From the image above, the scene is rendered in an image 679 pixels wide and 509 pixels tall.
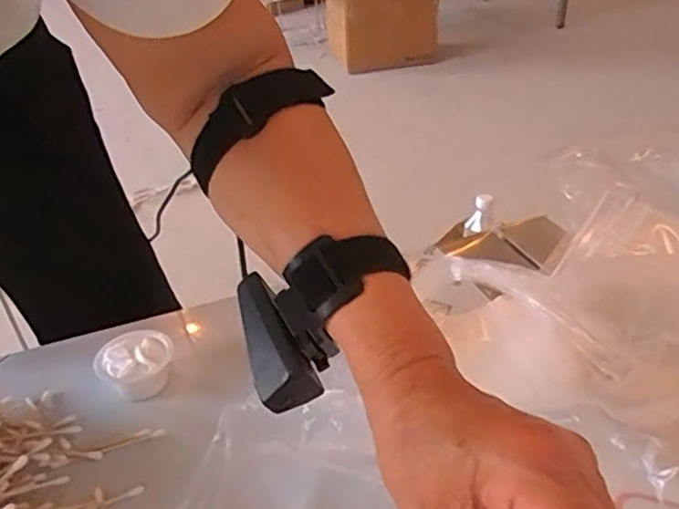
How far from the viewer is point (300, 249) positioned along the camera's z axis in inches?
12.03

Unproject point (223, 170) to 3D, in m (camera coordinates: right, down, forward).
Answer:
(-0.061, -0.044, 0.328)

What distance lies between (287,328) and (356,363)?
0.161 ft

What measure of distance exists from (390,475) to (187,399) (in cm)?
24.2

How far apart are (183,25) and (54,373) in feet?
1.103

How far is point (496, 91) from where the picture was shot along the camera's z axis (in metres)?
2.350

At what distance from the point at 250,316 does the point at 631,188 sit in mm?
447

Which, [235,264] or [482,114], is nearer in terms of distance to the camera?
[235,264]

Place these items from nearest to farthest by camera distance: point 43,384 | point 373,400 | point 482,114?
point 373,400
point 43,384
point 482,114

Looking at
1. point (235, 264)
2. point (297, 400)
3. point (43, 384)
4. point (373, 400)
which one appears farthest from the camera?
point (235, 264)

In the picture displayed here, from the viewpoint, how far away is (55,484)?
38.6 cm

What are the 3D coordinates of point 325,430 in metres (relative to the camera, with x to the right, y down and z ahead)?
(-0.008, 0.101, 0.358)

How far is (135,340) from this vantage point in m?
0.456

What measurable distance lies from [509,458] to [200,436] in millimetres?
263

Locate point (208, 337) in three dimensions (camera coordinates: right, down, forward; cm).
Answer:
(-10.5, 6.6, 50.0)

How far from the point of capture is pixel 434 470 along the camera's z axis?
226 mm

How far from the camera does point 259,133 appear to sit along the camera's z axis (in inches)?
12.31

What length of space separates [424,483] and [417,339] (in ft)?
0.215

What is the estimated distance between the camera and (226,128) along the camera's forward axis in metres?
0.323

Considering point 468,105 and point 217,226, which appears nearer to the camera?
point 217,226

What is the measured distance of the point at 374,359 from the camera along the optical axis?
0.884 ft

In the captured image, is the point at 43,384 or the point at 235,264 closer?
the point at 43,384

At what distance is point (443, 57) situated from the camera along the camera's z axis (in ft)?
7.862
